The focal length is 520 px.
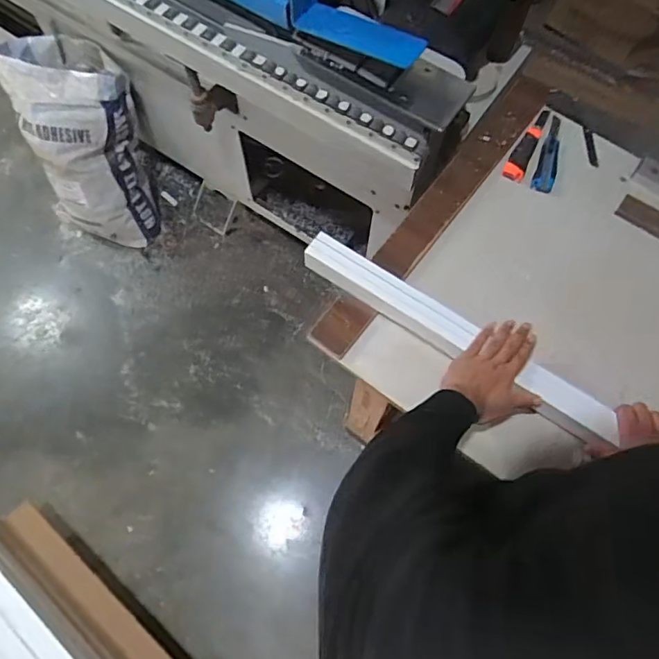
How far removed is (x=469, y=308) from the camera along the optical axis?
35.95 inches

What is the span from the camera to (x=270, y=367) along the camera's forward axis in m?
1.644

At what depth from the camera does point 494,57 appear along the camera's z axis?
1354 mm

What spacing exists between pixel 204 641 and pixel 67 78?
1.525 metres

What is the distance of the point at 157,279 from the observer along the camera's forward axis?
1.766 m

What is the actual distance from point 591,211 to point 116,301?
1434 millimetres

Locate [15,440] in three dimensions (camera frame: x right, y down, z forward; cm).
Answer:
(-90.6, 32.1, 150.2)

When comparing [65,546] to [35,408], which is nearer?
[65,546]

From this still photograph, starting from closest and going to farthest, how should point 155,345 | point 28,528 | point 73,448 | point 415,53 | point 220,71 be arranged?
point 415,53, point 220,71, point 28,528, point 73,448, point 155,345

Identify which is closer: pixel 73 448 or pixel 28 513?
pixel 28 513

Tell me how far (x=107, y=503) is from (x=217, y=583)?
38.5cm

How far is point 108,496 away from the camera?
1490mm

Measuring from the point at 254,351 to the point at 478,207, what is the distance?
0.932m

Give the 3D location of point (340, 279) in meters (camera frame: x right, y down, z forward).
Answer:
(0.019, -0.085, 0.879)

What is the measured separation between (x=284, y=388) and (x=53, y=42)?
1184 millimetres

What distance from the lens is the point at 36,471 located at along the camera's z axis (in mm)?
1478

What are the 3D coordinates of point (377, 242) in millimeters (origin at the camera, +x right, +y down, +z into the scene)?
(125, -225, 1345)

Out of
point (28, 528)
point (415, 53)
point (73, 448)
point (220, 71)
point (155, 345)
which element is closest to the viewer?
point (415, 53)

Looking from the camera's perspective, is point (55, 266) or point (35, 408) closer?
point (35, 408)

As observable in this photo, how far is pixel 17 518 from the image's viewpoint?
1.325 metres

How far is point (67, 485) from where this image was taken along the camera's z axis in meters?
1.480

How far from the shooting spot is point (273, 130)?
1.192 metres

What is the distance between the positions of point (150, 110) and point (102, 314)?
669mm
